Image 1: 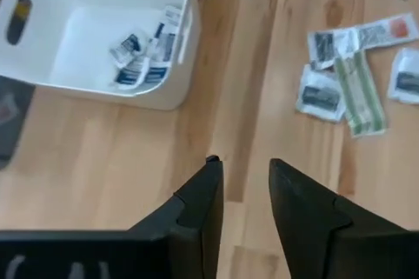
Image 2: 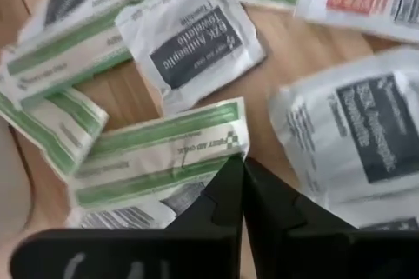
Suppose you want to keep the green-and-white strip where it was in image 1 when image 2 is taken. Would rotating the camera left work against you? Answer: no
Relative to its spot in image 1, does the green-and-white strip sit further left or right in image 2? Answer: left
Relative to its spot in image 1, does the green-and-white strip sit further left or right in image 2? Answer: left
